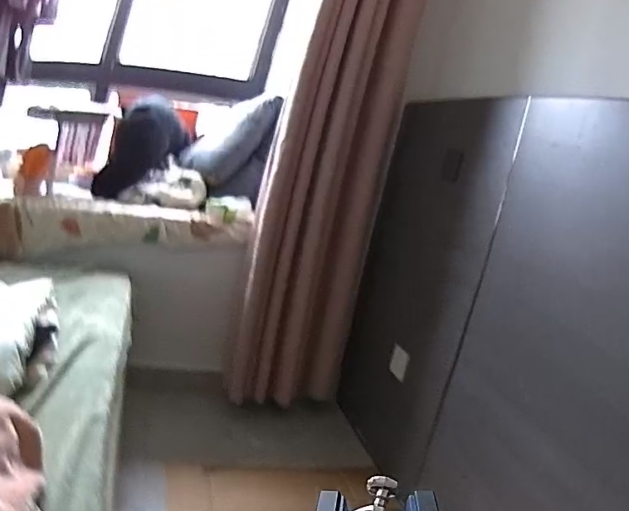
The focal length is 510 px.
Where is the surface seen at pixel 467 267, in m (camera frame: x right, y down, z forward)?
(0.388, 0.024, 1.267)

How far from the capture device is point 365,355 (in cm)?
176.4

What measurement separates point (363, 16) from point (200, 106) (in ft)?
3.96

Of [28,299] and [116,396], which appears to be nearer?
[28,299]

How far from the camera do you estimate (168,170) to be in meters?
2.04

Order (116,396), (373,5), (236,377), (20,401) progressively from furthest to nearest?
1. (236,377)
2. (373,5)
3. (116,396)
4. (20,401)

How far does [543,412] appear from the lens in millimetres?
906

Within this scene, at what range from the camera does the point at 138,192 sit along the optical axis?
1.81 m

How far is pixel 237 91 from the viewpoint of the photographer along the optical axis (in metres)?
2.56

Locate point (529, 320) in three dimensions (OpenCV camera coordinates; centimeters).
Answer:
(45.3, 12.6, 100.6)

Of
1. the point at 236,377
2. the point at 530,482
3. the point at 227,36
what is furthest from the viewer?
the point at 227,36

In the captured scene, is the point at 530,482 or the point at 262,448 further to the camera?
the point at 262,448

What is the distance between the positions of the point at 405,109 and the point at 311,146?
0.42 m

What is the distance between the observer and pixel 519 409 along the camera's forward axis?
3.198ft

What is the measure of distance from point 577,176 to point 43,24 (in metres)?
2.18

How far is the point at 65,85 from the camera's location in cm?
229.8

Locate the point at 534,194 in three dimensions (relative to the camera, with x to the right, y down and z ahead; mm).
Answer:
(481, -153, 1064)

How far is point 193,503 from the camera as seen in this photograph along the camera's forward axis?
4.019 feet

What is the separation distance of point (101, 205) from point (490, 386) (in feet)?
4.48

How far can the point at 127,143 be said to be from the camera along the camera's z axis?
1.86 metres

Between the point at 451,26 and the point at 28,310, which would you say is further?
the point at 451,26

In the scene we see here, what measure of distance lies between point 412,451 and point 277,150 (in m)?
1.00

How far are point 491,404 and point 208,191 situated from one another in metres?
1.27
